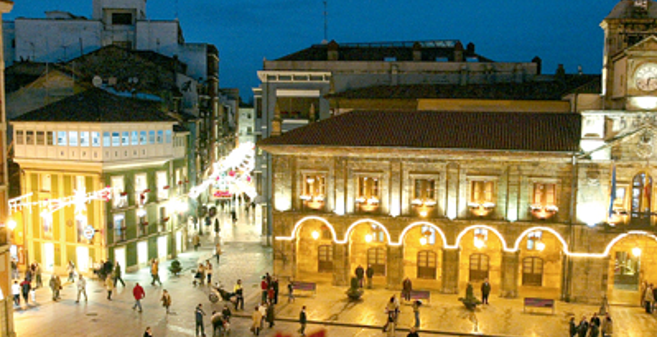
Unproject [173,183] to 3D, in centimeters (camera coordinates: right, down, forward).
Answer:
(-996, 98, 4860)

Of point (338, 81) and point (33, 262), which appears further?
point (338, 81)

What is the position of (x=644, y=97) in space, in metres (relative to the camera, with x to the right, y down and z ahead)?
(15.35, -3.41, 36.87)

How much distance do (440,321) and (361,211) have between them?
28.1 ft

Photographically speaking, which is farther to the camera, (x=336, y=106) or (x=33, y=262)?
(x=336, y=106)

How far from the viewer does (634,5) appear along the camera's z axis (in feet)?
161

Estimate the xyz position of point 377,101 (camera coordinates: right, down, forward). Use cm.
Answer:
(339, -458, 5194)

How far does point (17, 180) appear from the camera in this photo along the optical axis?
146 ft

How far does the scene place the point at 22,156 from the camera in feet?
137

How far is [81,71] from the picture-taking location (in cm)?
5615

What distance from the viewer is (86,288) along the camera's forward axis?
38748 millimetres

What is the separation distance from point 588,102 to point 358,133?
46.5ft

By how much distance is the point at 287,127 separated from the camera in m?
57.5

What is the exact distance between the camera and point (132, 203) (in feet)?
141

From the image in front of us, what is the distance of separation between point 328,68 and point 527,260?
25054mm

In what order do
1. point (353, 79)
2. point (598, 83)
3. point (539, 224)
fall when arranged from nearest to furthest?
point (539, 224) → point (598, 83) → point (353, 79)

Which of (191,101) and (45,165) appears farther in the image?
(191,101)

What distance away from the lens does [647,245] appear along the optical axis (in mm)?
38642

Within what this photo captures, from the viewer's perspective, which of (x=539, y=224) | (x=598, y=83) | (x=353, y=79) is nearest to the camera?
(x=539, y=224)

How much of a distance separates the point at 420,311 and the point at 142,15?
4467 centimetres

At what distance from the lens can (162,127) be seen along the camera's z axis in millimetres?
45773

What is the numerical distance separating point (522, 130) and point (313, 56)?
83.7ft

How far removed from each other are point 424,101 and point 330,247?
13.4 meters
